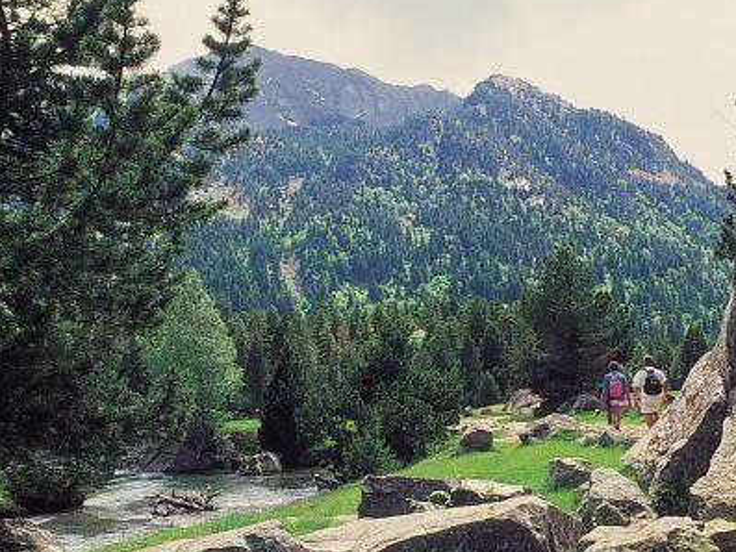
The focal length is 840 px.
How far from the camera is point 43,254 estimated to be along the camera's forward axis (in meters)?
13.7

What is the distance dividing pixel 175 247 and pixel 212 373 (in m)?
59.6

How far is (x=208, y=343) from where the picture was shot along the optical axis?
3110 inches

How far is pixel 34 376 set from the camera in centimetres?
1493

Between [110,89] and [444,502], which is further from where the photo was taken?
[444,502]

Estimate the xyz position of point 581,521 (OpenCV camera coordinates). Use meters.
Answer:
(3.90, 4.49, 15.22)

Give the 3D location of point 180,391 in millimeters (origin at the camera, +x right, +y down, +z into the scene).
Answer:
(-4031, 2500, 18329)

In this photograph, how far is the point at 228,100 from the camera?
17.7m

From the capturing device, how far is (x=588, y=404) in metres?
51.3

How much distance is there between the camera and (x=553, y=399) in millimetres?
57595

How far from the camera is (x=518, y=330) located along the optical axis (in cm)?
6935

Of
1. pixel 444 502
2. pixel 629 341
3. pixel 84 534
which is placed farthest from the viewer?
pixel 629 341

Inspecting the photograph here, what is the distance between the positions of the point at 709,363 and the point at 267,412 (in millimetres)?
52400

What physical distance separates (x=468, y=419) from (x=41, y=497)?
1179 inches

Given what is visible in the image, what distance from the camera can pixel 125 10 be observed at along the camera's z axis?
49.6ft

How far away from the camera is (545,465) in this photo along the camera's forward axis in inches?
1026

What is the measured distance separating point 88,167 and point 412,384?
29.1 metres

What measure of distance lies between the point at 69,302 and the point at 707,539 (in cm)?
1120

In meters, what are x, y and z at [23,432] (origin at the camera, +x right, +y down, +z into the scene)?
(-6.60, 3.00, 16.42)

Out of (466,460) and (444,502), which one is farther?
(466,460)

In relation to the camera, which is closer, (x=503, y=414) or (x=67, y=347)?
(x=67, y=347)

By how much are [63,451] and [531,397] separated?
2115 inches

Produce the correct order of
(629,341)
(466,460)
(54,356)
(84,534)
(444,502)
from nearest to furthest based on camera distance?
(54,356), (444,502), (466,460), (84,534), (629,341)
